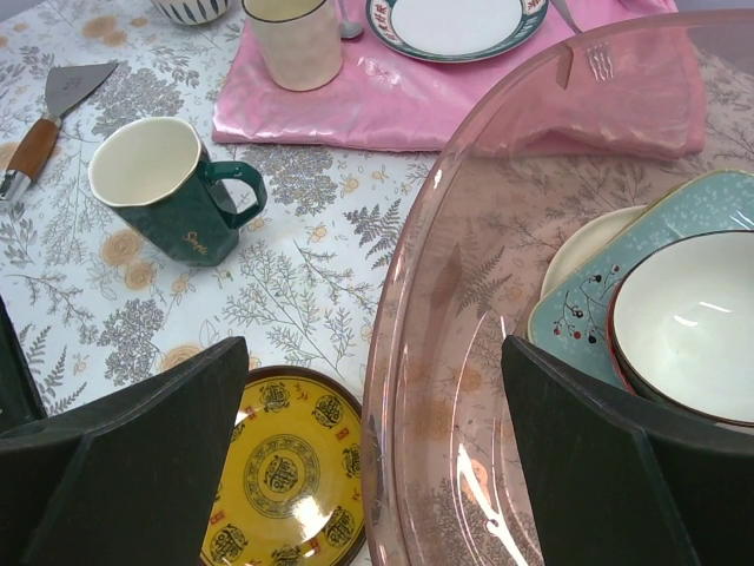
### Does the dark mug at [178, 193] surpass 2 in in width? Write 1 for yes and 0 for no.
1

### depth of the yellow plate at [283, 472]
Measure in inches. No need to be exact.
Estimated at 13 in.

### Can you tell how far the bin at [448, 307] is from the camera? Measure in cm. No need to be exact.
It's roughly 38 cm from the lens.

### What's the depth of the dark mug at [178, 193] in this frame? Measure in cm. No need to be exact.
Maybe 32 cm.

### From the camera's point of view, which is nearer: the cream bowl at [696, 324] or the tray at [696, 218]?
The cream bowl is closer to the camera.

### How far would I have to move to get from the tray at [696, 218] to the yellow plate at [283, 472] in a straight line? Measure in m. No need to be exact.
0.35 m

